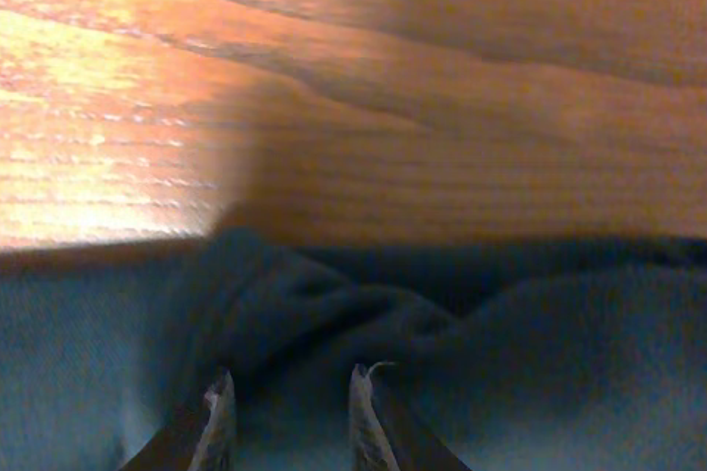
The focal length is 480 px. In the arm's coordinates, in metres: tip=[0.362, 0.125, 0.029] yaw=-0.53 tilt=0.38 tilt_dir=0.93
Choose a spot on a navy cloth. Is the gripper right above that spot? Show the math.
Navy cloth: at (573, 346)
Going straight down, the gripper lands at: (282, 347)
Offset right in the image ≈ 0.082 m
Offset up in the image ≈ -0.002 m
Image right, in the arm's axes = (cos(yaw), sin(yaw)) = (cos(-0.53), sin(-0.53)) = (0.863, -0.506)
Image up, in the arm's axes = (-sin(yaw), cos(yaw)) = (0.506, 0.863)
Move = offset right × image right + offset up × image up = 0.082 × (0.863, -0.506) + (-0.002) × (0.506, 0.863) = (0.070, -0.043) m
Target = tip + move = (0.362, 0.125) + (0.070, -0.043) = (0.432, 0.082) m
Distance to move = √(0.070² + (-0.043)²) = 0.082 m
Lined up (within 0.02 m)? 0.082 ≥ 0.02, so no
